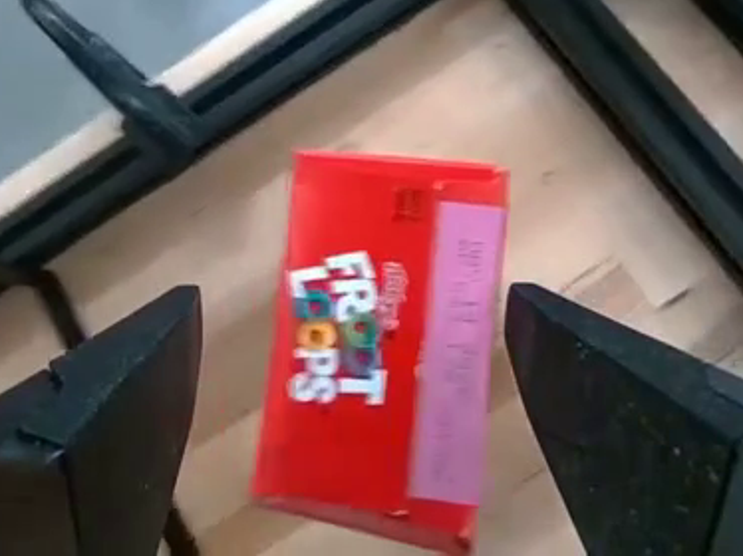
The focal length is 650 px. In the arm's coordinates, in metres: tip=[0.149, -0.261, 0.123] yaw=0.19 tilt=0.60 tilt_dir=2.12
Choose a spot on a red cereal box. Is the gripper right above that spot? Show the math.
Red cereal box: pixel (374, 423)
Spot straight below the gripper: (374, 311)
Offset right in the image ≈ 0.000 m
Offset up in the image ≈ -0.020 m
Image right, in the arm's axes = (cos(yaw), sin(yaw)) = (cos(0.19), sin(0.19)) = (0.982, 0.189)
Image up, in the arm's axes = (-sin(yaw), cos(yaw)) = (-0.189, 0.982)
Move = offset right · image right + offset up · image up = 0.000 · (0.982, 0.189) + (-0.020) · (-0.189, 0.982) = (0.004, -0.020) m
New position = tip + move = (0.149, -0.261) + (0.004, -0.020) = (0.153, -0.281) m
Length of the move = √(0.004² + (-0.020)²) = 0.02040 m
Lined up (within 0.02 m)? 0.02040 ≥ 0.02, so no
